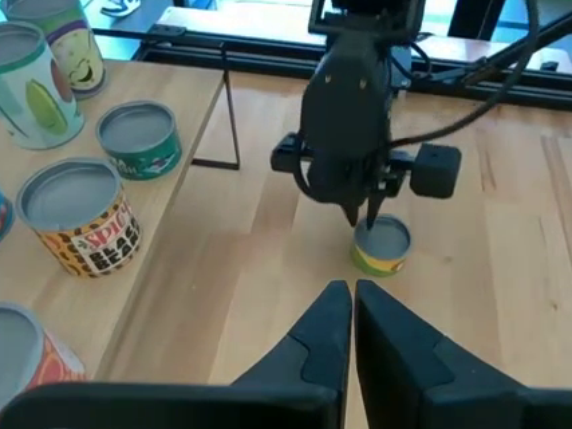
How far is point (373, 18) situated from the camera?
32.6 cm

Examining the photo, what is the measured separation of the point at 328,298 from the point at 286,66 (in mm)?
667

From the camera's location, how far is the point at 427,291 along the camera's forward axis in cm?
46.7

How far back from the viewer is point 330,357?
0.065m

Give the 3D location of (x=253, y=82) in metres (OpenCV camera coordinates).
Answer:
(-0.051, -0.213, 0.707)

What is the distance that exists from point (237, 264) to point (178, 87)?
0.200 m

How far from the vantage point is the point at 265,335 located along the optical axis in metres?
0.440

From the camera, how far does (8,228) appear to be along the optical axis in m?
0.343

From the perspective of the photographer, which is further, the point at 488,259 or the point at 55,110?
the point at 488,259

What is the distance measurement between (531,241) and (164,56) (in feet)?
2.040

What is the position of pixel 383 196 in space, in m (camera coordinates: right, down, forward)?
(0.097, -0.018, 0.423)

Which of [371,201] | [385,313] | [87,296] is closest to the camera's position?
[385,313]

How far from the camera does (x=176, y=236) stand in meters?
0.519

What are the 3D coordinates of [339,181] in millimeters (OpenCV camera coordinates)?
(46, -27, 364)

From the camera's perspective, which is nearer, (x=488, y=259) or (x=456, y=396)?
(x=456, y=396)

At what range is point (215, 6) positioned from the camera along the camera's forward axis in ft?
8.263

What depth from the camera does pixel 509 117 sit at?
2.130 feet

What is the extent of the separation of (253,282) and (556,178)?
0.431m

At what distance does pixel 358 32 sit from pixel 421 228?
0.275m

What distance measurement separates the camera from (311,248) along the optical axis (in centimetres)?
50.5

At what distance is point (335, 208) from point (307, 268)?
0.314 ft

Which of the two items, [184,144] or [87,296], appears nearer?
[87,296]

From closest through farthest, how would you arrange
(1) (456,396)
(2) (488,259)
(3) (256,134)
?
(1) (456,396)
(2) (488,259)
(3) (256,134)
